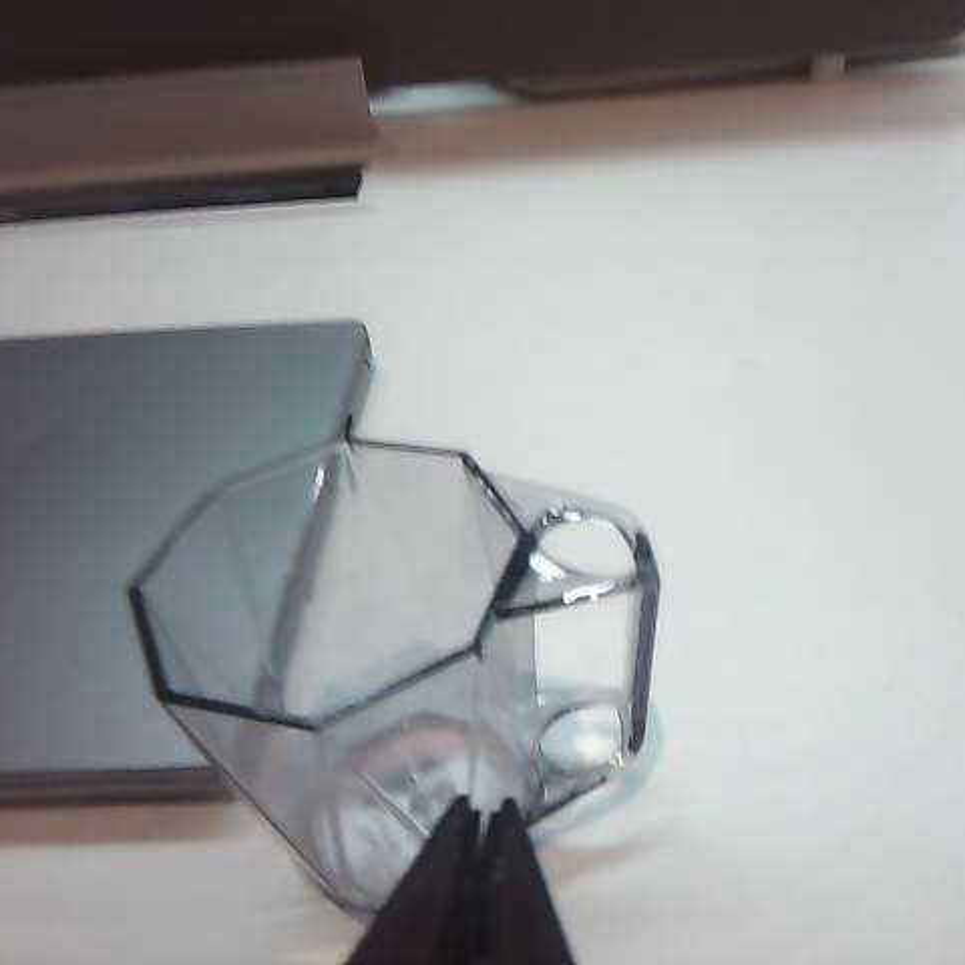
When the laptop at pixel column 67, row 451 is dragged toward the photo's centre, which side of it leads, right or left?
right

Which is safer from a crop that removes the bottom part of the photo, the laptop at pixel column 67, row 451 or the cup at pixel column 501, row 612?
the laptop

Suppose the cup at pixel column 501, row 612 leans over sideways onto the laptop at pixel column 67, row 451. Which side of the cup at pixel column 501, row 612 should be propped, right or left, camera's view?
left

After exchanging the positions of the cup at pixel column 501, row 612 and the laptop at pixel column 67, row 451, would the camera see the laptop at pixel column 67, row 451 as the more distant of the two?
no

